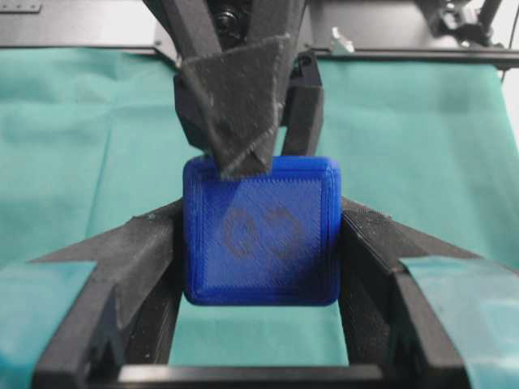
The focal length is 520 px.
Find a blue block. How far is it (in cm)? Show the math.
Location: (231, 243)
Opposite edges: (184, 230), (338, 230)
Span in pixels = 338 - 184 = 154 px
Actual span: about 4.2 cm
Depth = focal length * actual span / span in pixels = 520 * 4.2 / 154 = 14.2 cm
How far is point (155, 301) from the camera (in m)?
0.134
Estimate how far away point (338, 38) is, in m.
0.634
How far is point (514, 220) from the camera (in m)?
0.523
